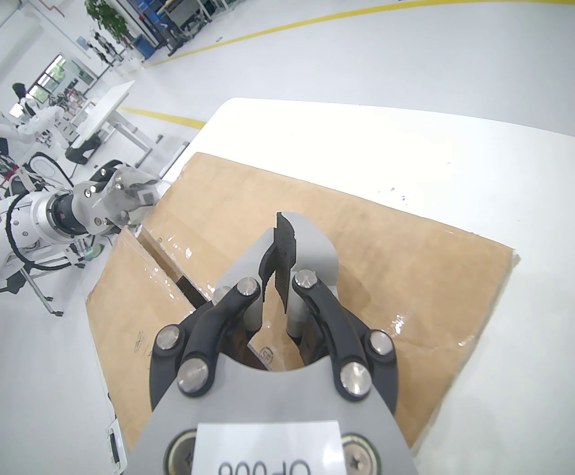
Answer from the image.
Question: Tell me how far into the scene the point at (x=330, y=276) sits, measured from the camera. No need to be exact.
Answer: around 9 cm

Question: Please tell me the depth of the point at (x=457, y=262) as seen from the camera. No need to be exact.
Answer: around 10 cm

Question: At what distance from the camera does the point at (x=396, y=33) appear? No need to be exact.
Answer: around 137 cm

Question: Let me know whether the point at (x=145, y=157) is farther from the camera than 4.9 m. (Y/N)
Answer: N

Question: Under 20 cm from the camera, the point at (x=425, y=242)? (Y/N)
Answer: Y

